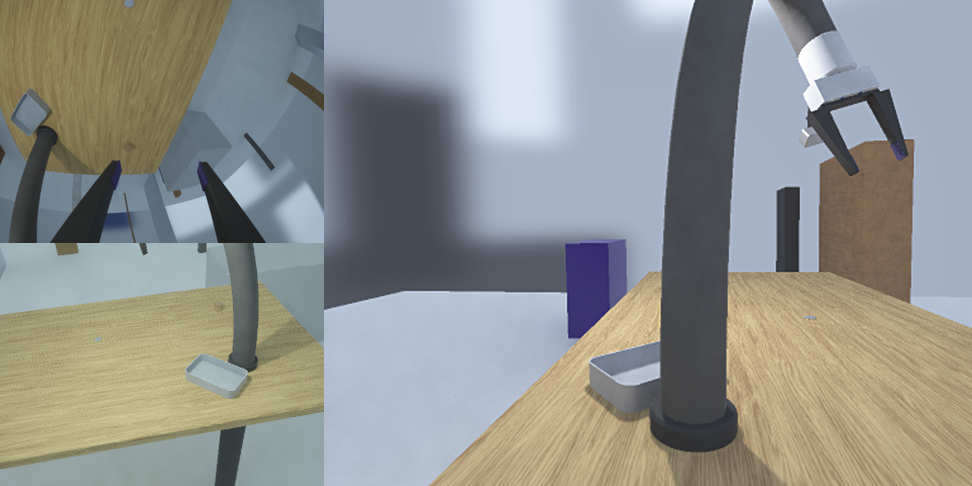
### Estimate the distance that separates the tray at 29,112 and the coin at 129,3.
44.7 cm

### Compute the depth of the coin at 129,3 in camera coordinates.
22.6 cm

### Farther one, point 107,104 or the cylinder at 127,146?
The cylinder at 127,146

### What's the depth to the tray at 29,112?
29.5 cm

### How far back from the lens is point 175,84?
41.4 cm

